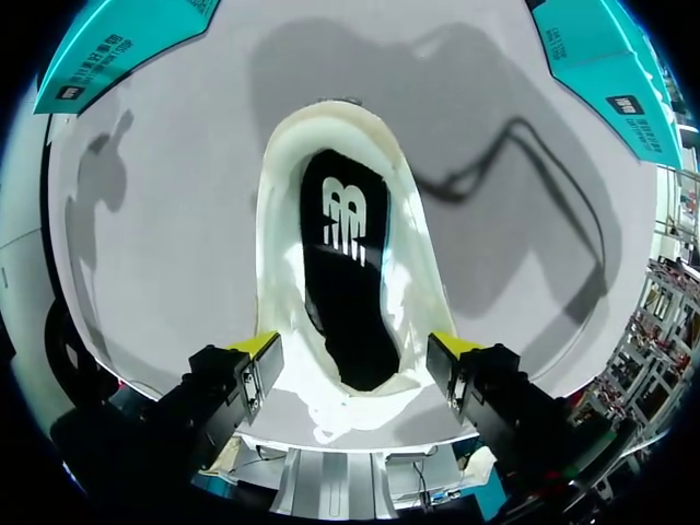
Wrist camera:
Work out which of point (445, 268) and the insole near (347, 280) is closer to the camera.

the insole near (347, 280)

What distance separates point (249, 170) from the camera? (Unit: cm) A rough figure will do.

18 cm

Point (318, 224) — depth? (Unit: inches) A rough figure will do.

6 in

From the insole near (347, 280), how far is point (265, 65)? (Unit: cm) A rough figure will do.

20 cm

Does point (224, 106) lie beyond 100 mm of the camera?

yes

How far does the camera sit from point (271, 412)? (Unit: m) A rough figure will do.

0.27 m

